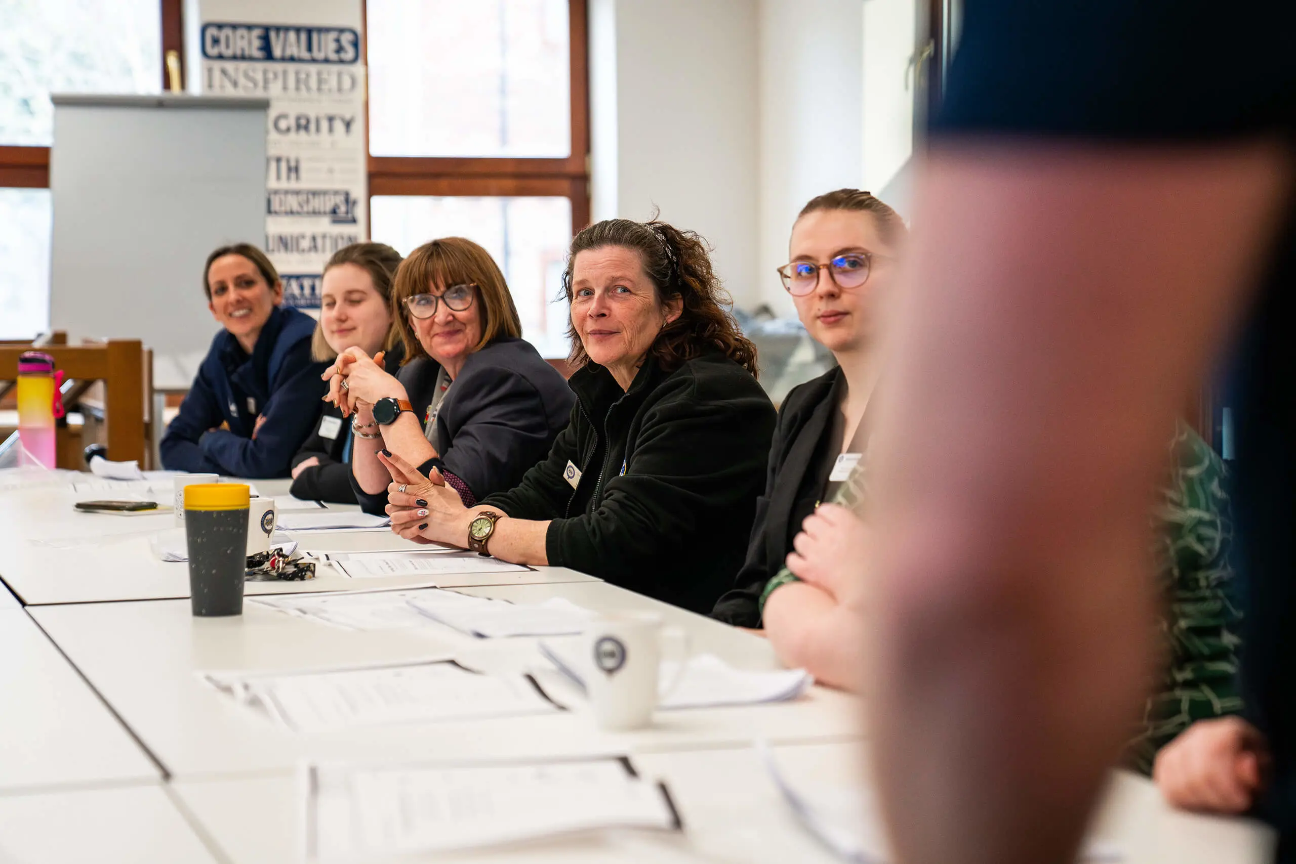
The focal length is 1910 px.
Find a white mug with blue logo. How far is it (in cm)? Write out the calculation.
Location: (628, 667)
Endpoints: (612, 729), (642, 613)
Apparent size = sqrt((642 - 612)^2 + (729 - 613)^2) = 120 px
Real size ≈ 10.1 cm
Distance = focal length * real size / apparent size = 1910 * 10.1 / 120 = 160.8 cm
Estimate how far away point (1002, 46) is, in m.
1.013
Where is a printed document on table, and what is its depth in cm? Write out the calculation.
Location: (382, 694)
Endpoints: (204, 676), (556, 707)
Apparent size = sqrt((556 - 204)^2 + (707 - 676)^2) = 353 px
Real size ≈ 31.3 cm
Distance = focal length * real size / apparent size = 1910 * 31.3 / 353 = 169.4 cm
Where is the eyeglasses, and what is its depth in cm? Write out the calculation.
Location: (836, 269)
Endpoints: (779, 277), (884, 257)
Apparent size = sqrt((884 - 779)^2 + (277 - 257)^2) = 107 px
Real size ≈ 14.1 cm
Distance = focal length * real size / apparent size = 1910 * 14.1 / 107 = 251.7 cm
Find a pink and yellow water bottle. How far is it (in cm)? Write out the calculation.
Location: (38, 408)
Endpoints: (38, 351), (38, 465)
Apparent size = 465 - 351 = 114 px
Real size ≈ 21.6 cm
Distance = focal length * real size / apparent size = 1910 * 21.6 / 114 = 361.9 cm
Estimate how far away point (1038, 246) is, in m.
1.004
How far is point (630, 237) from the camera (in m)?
2.844
